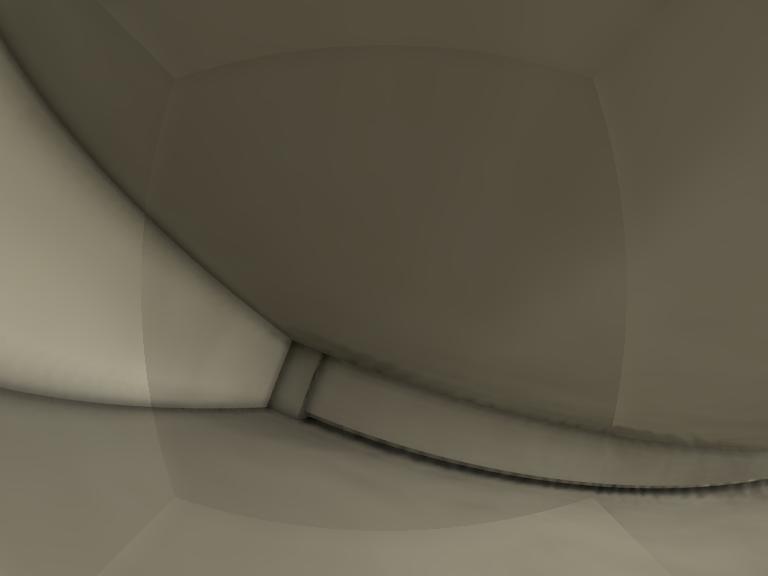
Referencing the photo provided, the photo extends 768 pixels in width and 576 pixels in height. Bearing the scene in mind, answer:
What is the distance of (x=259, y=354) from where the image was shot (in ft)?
2.042

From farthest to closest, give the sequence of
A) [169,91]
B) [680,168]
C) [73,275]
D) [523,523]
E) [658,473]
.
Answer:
1. [658,473]
2. [523,523]
3. [73,275]
4. [169,91]
5. [680,168]

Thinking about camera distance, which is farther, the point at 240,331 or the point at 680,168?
the point at 240,331

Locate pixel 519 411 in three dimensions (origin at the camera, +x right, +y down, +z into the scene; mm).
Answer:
(345, 315, 694)

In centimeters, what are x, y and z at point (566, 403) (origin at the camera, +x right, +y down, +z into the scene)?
(28.0, 17.7, 39.5)

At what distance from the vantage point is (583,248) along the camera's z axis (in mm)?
93

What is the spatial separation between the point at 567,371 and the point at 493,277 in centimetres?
17.1

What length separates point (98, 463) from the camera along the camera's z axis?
126 mm

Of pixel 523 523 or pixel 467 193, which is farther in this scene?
pixel 523 523

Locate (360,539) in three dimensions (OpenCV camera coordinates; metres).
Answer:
(-0.021, 0.223, 0.210)

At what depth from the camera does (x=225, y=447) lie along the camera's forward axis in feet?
1.030

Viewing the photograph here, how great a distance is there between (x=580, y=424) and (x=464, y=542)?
23.34 inches

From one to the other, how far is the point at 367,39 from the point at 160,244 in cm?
31.9

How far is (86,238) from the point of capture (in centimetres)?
17.2

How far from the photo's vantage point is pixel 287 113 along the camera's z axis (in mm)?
83

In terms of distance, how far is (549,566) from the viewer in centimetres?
19.2

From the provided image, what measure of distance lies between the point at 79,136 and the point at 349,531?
0.392m

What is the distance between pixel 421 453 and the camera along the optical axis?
0.877m

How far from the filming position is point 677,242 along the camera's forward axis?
2.66 inches

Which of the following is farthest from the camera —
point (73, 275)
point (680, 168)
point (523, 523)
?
point (523, 523)

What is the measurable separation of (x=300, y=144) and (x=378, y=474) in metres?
0.537

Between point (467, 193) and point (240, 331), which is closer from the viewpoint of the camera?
point (467, 193)

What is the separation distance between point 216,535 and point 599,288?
26.0cm
